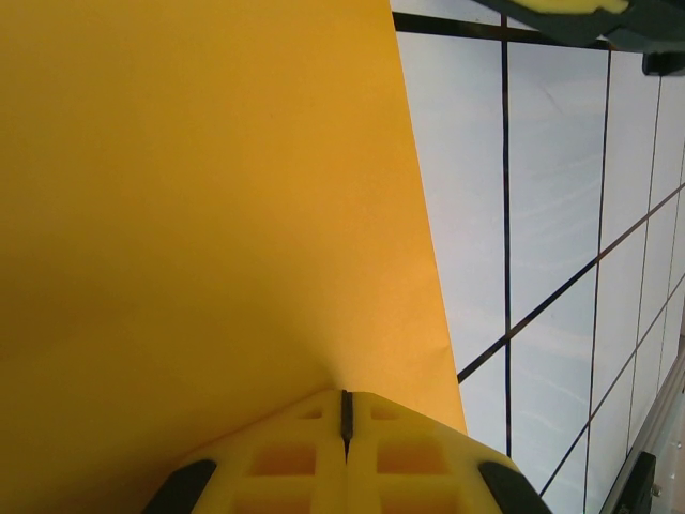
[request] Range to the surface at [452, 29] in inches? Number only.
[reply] 4.2
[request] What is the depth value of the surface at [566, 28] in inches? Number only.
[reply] 3.6
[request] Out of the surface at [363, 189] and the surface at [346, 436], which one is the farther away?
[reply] surface at [363, 189]
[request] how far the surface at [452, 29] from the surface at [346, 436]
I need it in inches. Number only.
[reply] 3.9
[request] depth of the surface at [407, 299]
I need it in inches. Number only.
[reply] 4.2
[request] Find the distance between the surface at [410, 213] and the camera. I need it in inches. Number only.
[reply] 4.1
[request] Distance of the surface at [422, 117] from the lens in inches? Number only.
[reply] 4.1
